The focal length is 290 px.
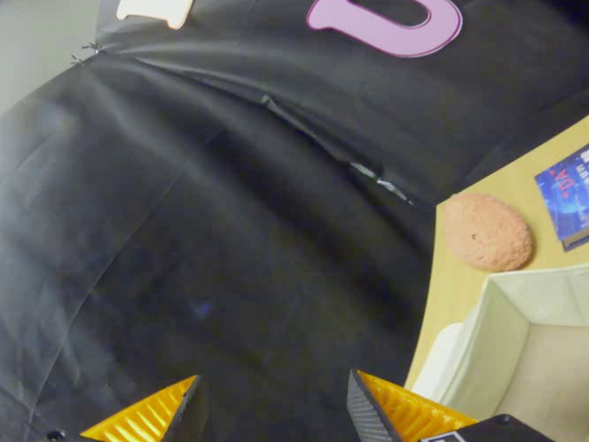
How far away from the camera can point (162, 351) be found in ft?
1.425

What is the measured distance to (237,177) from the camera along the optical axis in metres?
0.665

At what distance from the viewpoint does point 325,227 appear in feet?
2.430

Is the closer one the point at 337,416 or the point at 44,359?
the point at 44,359

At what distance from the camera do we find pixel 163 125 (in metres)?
0.647

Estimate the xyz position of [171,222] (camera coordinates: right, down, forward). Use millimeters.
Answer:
(-248, -3, 556)

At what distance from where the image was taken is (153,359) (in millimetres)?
419

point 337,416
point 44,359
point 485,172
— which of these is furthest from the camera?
point 485,172

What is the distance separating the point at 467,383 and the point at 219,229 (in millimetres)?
532

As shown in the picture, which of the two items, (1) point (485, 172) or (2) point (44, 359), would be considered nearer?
(2) point (44, 359)

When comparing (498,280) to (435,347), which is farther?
(435,347)

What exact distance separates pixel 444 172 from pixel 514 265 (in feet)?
1.508

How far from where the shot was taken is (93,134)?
56.7 centimetres

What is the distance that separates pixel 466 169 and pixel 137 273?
86.4cm

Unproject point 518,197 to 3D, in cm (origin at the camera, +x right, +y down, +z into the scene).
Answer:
(46.4, -8.0, 47.4)

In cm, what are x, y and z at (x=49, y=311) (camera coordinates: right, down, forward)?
(-45.6, 16.9, 37.3)

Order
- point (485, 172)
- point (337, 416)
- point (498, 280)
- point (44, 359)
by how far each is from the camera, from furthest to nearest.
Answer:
point (485, 172) → point (337, 416) → point (44, 359) → point (498, 280)

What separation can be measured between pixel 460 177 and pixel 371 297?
477 millimetres

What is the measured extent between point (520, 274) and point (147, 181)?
0.666 metres

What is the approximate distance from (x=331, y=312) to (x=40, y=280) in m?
0.626

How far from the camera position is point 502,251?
0.382 m

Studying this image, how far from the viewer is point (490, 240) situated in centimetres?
40.3

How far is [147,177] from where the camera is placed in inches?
22.76
